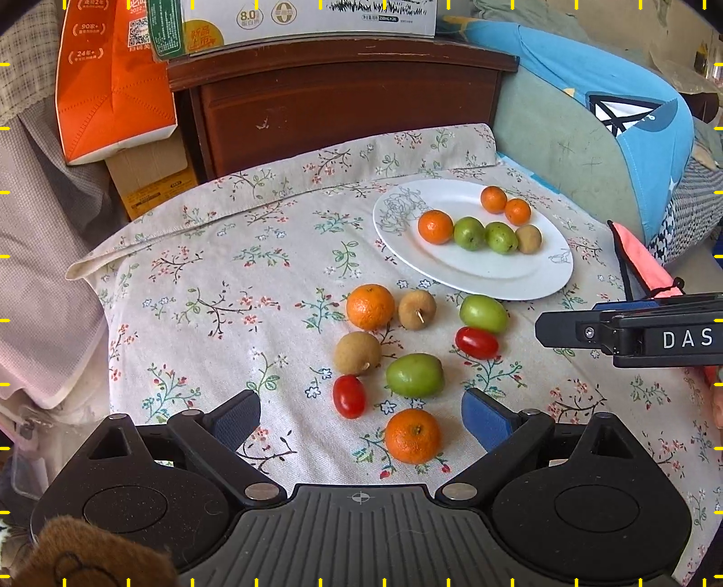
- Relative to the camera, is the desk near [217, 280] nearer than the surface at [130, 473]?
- no
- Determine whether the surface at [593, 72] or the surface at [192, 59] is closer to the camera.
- the surface at [192, 59]
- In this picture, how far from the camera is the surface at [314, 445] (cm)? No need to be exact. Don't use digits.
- eighteen centimetres
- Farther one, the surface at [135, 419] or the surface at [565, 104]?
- the surface at [565, 104]
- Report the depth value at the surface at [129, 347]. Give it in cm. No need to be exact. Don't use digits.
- twenty-two centimetres
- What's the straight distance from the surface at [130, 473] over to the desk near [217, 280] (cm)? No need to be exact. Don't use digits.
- twenty-three centimetres
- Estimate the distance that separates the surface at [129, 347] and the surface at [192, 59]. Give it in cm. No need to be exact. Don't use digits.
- twenty-nine centimetres
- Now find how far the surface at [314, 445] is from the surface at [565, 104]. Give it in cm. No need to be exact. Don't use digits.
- fifty-two centimetres
